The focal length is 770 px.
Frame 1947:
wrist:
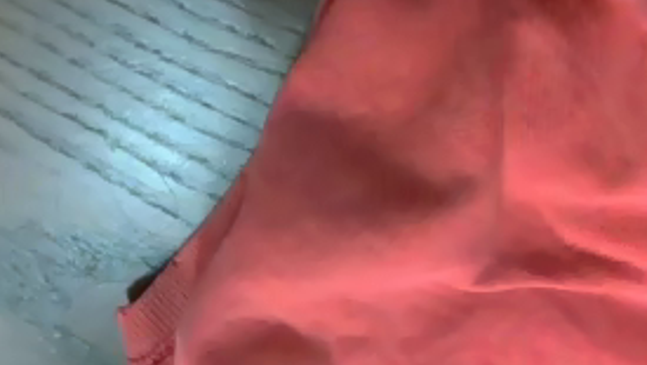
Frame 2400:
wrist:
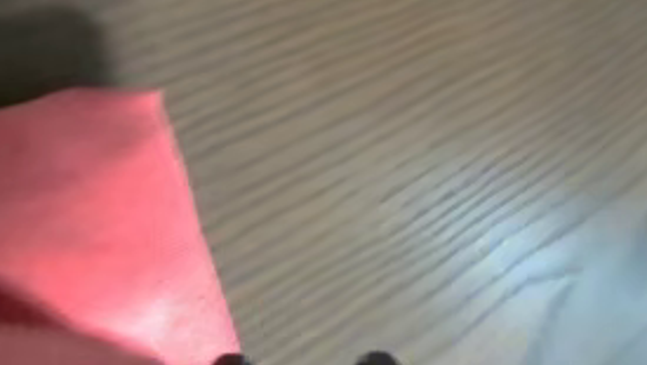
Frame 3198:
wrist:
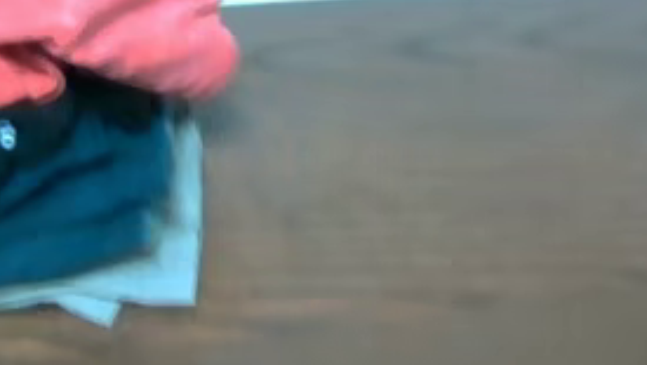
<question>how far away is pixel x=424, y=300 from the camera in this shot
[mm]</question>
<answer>343 mm</answer>
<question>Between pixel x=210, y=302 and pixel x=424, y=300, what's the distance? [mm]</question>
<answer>94 mm</answer>
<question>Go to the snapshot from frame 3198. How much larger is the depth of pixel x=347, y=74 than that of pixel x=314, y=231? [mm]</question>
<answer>131 mm</answer>
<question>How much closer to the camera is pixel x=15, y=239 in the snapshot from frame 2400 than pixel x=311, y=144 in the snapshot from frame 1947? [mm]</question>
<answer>41 mm</answer>
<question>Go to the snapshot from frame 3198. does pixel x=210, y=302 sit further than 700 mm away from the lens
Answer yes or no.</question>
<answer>No</answer>
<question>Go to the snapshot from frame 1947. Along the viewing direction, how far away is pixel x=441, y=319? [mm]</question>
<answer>187 mm</answer>
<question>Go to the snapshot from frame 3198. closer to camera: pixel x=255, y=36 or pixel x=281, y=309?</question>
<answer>Pixel x=281, y=309</answer>
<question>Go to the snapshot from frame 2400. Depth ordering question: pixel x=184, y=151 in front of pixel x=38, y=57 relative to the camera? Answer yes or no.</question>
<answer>No</answer>
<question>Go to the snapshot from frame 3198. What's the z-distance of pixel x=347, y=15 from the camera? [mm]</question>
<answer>585 mm</answer>
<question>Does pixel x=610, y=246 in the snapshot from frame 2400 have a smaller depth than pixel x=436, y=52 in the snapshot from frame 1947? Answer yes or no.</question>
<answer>No</answer>
